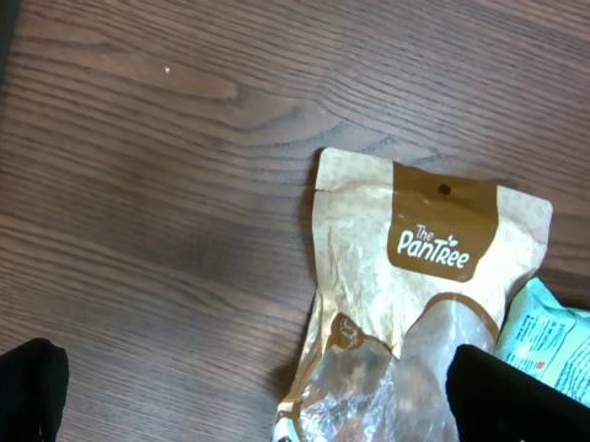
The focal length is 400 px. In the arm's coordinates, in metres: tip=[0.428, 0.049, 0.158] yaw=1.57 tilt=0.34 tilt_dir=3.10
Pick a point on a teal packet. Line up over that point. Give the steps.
Teal packet: at (572, 345)
Going straight down, the gripper lands at: (247, 245)
Gap right in the picture ≈ 0.197 m
Gap up in the picture ≈ -0.057 m
Picture right, in the arm's axes = (cos(yaw), sin(yaw)) = (cos(1.57), sin(1.57)) = (0.001, 1.000)
Picture up, in the arm's axes = (-sin(yaw), cos(yaw)) = (-1.000, 0.001)
Move = gap right × picture right + gap up × picture up = 0.197 × (0.001, 1.000) + (-0.057) × (-1.000, 0.001) = (0.057, 0.197) m
New position = tip + move = (0.428, 0.049) + (0.057, 0.197) = (0.485, 0.246) m
Length of the move = √(0.057² + 0.197²) = 0.205 m
Lined up to begin with (within 0.02 m)? 0.205 ≥ 0.02, so no
